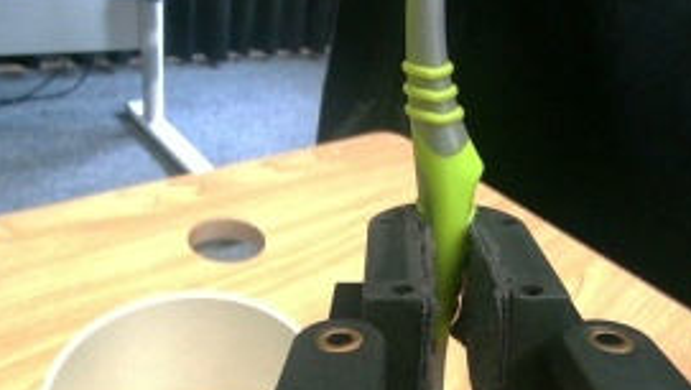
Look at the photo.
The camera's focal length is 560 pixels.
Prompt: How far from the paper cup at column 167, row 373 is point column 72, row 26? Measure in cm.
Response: 151.6 cm.

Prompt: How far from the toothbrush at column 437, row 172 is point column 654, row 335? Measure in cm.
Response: 34.7 cm.

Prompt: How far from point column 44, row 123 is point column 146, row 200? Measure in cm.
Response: 148.0 cm.

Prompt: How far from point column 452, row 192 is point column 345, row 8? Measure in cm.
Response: 134.1 cm.

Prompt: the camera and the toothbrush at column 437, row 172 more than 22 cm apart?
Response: No.

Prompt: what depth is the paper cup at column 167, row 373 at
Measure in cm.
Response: 19.3 cm.

